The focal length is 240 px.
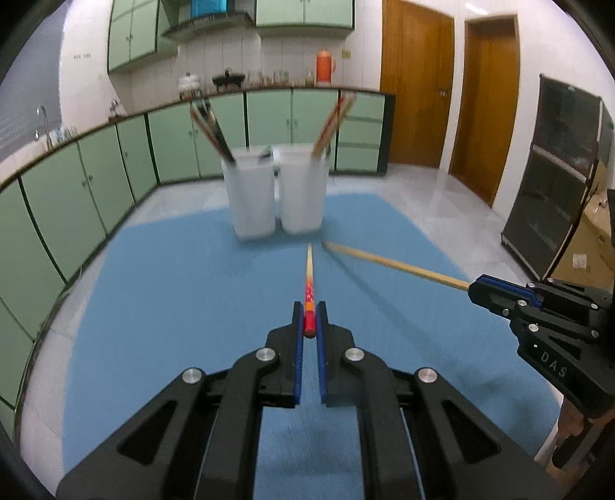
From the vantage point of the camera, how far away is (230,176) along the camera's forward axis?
0.957 feet

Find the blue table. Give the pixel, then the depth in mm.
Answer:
(173,300), 260 mm

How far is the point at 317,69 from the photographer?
1.458 m

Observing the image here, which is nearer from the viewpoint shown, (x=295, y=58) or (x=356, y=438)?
(x=356, y=438)

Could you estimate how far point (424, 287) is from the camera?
28.7cm

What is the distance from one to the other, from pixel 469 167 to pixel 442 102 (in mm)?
808

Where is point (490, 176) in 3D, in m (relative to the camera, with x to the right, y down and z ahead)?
(1.866, -0.777, 1.794)

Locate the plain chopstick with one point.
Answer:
(396, 265)

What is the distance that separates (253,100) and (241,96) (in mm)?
103

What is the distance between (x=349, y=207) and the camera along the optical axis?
457 mm

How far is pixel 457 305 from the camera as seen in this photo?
0.846 ft

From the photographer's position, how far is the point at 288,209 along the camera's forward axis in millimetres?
351

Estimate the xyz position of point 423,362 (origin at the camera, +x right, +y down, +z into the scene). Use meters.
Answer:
(0.118, 0.112, 0.202)

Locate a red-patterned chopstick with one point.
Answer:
(309, 292)

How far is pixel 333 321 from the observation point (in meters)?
0.248

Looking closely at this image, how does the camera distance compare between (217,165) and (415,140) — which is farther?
(415,140)

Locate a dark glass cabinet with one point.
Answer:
[557, 173]

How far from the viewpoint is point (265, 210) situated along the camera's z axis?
337 mm

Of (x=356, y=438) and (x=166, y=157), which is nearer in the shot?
(x=356, y=438)

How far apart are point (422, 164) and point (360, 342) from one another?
2.830 m

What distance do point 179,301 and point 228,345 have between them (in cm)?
9.6
